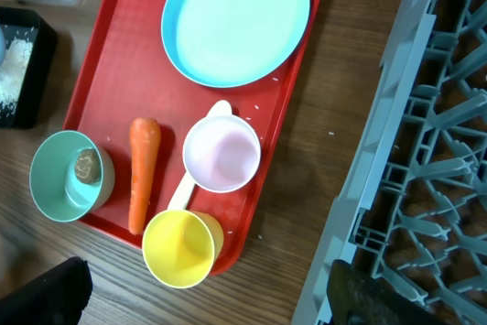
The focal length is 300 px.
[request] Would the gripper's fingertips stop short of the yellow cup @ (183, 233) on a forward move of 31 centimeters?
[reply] No.
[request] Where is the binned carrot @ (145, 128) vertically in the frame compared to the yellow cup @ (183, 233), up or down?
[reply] up
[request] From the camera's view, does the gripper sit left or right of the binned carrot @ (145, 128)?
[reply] right
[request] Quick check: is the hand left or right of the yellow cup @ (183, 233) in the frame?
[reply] right
